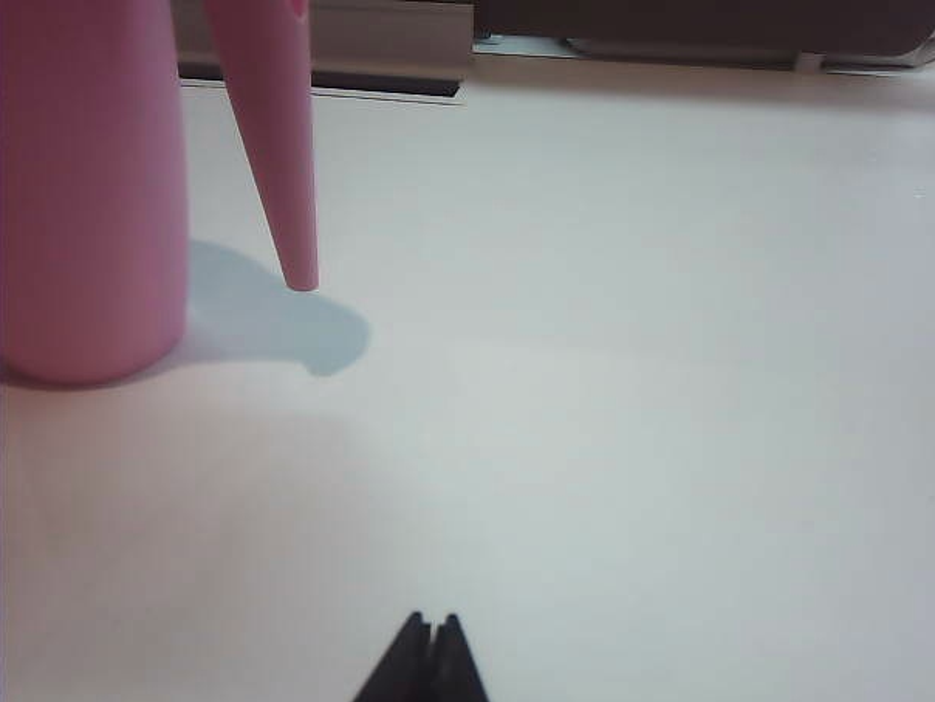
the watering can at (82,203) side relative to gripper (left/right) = left
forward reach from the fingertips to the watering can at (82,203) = 7.4 inches
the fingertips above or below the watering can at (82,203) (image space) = below
